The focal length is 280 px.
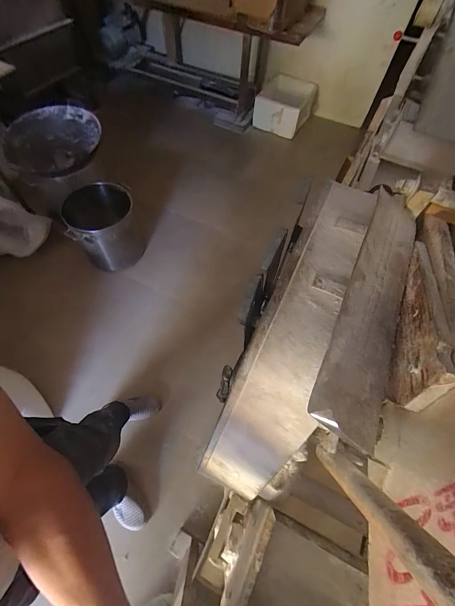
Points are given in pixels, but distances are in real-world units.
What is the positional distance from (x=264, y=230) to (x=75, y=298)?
4.265 feet

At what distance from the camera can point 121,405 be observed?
4.044 ft

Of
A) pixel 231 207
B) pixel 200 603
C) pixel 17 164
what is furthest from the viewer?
pixel 231 207

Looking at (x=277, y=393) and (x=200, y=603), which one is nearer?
(x=277, y=393)

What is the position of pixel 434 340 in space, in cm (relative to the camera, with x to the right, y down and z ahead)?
(17.0, 3.1, 23.1)

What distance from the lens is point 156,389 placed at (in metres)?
1.396

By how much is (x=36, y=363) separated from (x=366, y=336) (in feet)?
5.336

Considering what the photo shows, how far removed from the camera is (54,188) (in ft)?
4.845

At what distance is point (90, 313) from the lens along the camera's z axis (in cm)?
159.3

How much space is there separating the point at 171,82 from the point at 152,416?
7.914 feet

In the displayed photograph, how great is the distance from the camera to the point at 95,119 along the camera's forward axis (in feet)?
5.096

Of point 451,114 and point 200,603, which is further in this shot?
point 451,114

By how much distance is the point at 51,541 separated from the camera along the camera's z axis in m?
0.325

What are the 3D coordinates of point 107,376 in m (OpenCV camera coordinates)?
(-0.614, 0.375, 1.433)

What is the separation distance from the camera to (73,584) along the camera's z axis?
0.326m

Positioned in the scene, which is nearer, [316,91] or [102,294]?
[102,294]

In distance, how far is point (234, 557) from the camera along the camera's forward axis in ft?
1.515

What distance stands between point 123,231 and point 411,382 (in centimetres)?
162.0

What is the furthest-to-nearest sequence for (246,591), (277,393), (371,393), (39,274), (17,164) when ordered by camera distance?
(39,274), (17,164), (246,591), (277,393), (371,393)

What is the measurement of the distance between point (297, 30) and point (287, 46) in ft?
0.258

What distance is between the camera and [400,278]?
12.99 inches

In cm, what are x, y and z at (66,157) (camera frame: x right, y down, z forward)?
(-87.2, -78.7, 152.1)

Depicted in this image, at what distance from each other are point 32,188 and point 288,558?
1811 millimetres
